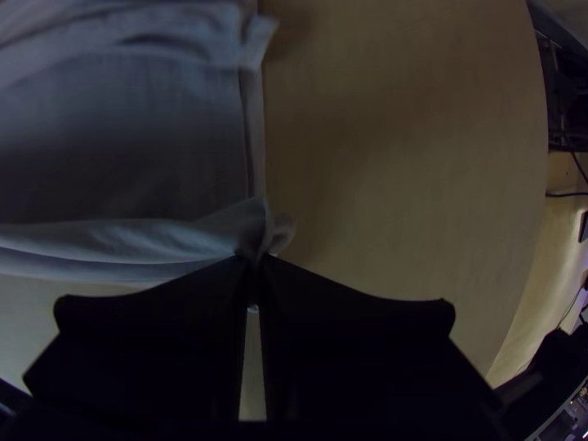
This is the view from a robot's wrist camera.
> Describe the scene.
A dark gripper reaches over a light wood-coloured table with a rounded edge, at the edge of a pale, partly folded piece of fabric. Dark cables and equipment can be seen beyond the table on the right. The lighting is dim.
> Depth estimate for the spot at pixel (272, 71), please. Reply in plain English.
Roughly 0.147 m from the viewpoint.
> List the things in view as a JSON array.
["pale fabric", "table", "black gripper", "dark cables"]
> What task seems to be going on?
The gripper seems to be handling or folding a piece of fabric on a table.
> Tell me how far into the scene the t-shirt located at (83, 140) sits, measured from the camera. Reply in plain English.
Its depth is about 0.137 m.
